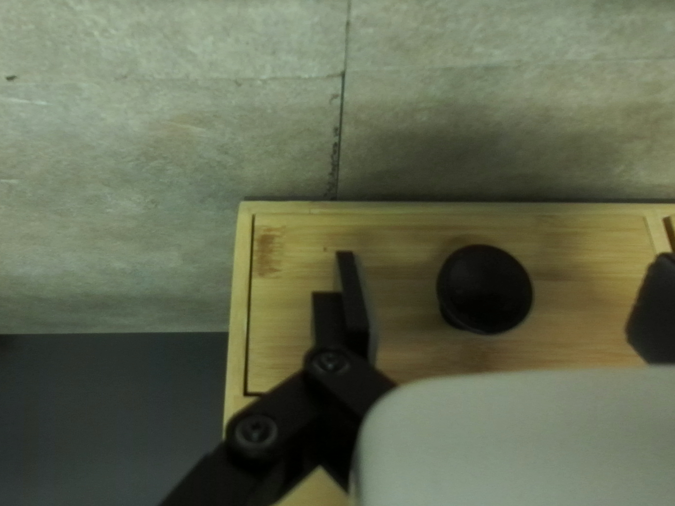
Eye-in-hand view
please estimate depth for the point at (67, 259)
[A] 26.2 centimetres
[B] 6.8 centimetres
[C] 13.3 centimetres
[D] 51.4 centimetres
[A]
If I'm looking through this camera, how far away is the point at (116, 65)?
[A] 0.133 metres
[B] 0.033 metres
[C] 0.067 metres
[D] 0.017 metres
[A]
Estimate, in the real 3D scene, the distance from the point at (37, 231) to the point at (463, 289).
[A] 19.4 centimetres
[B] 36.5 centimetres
[A]
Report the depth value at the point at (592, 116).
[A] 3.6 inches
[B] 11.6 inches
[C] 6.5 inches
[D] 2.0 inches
[C]
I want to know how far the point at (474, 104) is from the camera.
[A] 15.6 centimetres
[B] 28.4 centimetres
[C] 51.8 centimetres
[A]
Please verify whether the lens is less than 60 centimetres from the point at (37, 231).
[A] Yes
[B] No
[A]
